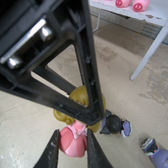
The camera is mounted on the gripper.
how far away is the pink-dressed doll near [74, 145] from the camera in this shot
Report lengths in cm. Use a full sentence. The distance from the camera to the pink-dressed doll near [74, 145] comes out to 8.0 cm.
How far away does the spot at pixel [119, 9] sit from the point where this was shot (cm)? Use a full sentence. Along the camera's viewing axis, the spot at pixel [119, 9] is 23.4 cm out.
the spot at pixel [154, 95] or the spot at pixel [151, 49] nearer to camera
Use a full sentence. Measured from the camera, the closer of the spot at pixel [154, 95] and the spot at pixel [151, 49] is the spot at pixel [151, 49].
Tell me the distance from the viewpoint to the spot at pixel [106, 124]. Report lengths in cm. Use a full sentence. Judging by eye, the spot at pixel [106, 124] is 21.7 cm from the camera.
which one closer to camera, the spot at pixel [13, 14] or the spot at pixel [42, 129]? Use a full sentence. The nearer to the camera, of the spot at pixel [13, 14] and the spot at pixel [42, 129], is the spot at pixel [13, 14].
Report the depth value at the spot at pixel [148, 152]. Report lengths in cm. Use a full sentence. In this image, the depth of the spot at pixel [148, 152] is roughly 20.0 cm.
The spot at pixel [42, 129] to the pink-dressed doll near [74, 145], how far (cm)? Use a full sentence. distance from the spot at pixel [42, 129] to the pink-dressed doll near [74, 145] is roughly 16.8 cm
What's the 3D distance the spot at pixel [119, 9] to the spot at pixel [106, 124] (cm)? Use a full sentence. As the crow flies, the spot at pixel [119, 9] to the spot at pixel [106, 124] is 25.1 cm.
